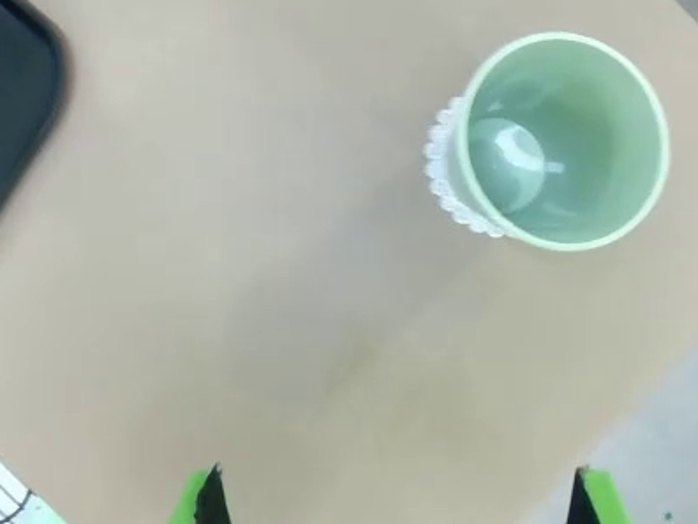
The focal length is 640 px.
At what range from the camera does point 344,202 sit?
0.406 metres

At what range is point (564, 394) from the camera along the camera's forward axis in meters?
0.408

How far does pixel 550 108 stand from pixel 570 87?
0.046 m

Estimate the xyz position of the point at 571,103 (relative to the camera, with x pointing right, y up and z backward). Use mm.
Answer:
(114, 83, -305)

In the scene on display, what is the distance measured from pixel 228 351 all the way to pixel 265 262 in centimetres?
6.6

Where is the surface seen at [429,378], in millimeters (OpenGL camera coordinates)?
(53, -77, -412)

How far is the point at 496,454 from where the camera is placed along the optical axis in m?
0.414

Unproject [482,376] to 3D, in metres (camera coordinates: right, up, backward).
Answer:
(0.089, -0.076, -0.410)

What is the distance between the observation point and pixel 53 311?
424 millimetres

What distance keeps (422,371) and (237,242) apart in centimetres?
14.9

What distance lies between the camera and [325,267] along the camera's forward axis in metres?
0.410

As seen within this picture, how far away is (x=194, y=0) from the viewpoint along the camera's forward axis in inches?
15.72

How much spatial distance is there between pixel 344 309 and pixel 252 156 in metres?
0.117

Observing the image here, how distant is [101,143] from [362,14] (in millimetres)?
196

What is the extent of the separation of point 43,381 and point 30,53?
24.2cm

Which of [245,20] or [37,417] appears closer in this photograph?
[245,20]

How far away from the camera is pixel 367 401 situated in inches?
16.39

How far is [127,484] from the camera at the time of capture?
433 mm

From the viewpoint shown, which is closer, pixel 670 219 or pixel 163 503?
pixel 670 219

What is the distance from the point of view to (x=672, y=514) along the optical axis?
1.301m
